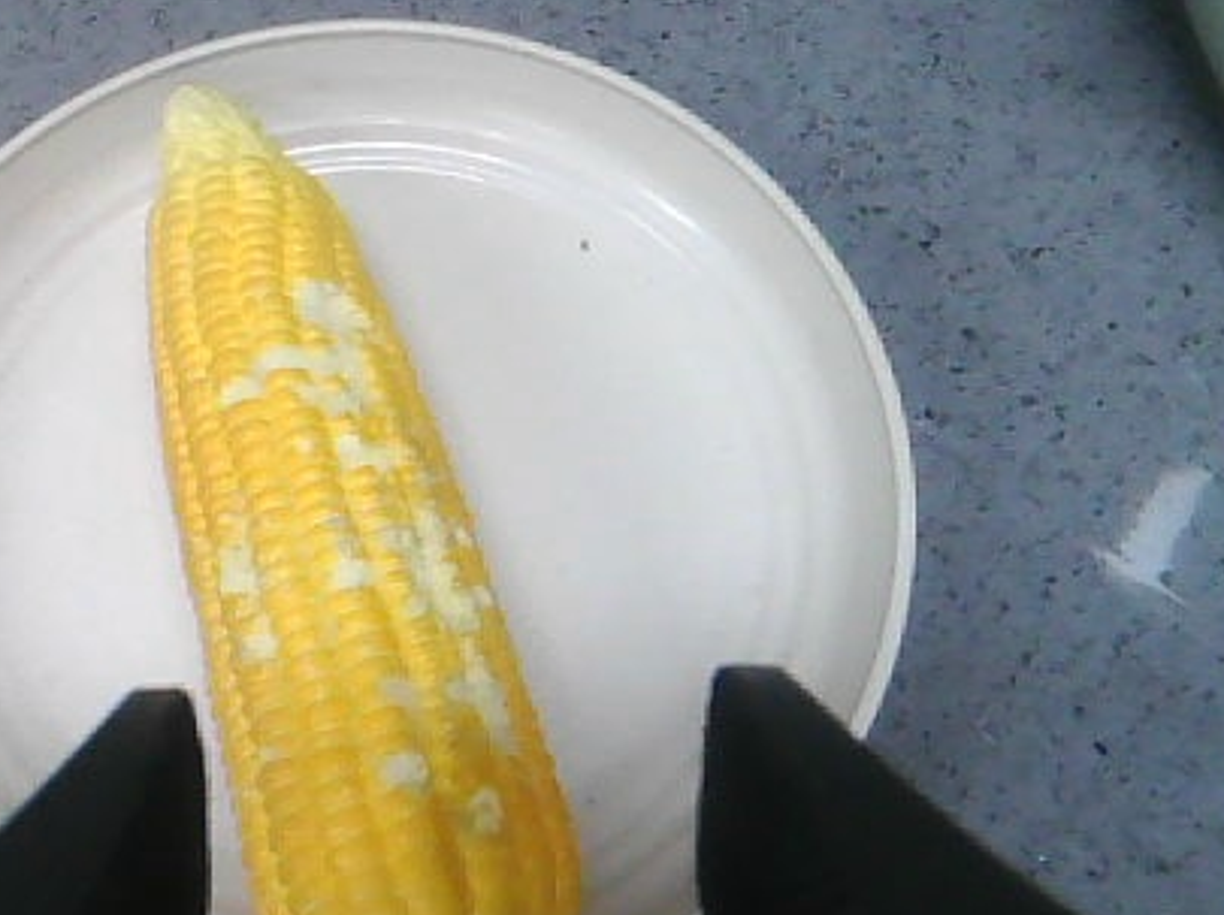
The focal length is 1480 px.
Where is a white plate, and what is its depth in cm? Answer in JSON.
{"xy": [648, 351], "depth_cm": 28.7}
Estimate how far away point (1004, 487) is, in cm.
28.5
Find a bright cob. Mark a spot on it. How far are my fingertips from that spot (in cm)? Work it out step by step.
Where the fingertips would meet: pixel (450, 772), depth ≈ 12.0 cm
Bright cob: pixel (400, 798), depth ≈ 20.4 cm
Ahead = object depth - fingertip depth = 20.4 - 12.0 = 8.4 cm
Right of the fingertips ≈ -0.7 cm
Down from the fingertips ≈ 2.4 cm
Distance = √(ahead² + right² + down²) = √(8.4² + (-0.7)² + 2.4²) = 8.8 cm
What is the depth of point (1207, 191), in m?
0.313
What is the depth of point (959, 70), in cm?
32.8
